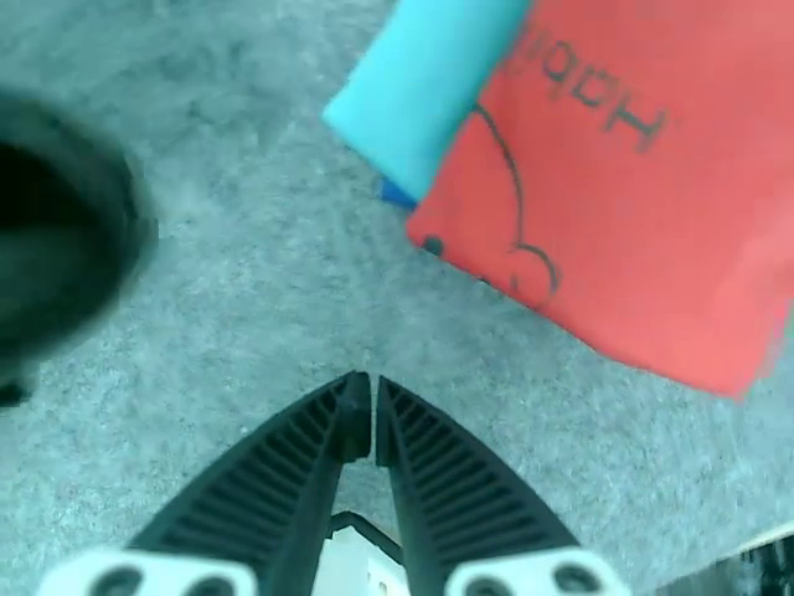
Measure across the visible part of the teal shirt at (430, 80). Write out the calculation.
Actual size: about 4.3 cm
Edge pixels: (370, 45), (472, 104)
Apparent size = sqrt((472 - 370)^2 + (104 - 45)^2) = 118 px
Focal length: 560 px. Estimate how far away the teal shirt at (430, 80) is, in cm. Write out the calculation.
Depth = focal length * actual size / apparent size = 560 * 4.3 / 118 = 20.4 cm
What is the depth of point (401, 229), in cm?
24.9
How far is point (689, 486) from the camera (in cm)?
27.0
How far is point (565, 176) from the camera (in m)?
0.199
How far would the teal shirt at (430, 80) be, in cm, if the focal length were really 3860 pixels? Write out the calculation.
Depth = focal length * actual size / apparent size = 3860 * 4.3 / 118 = 140.7 cm
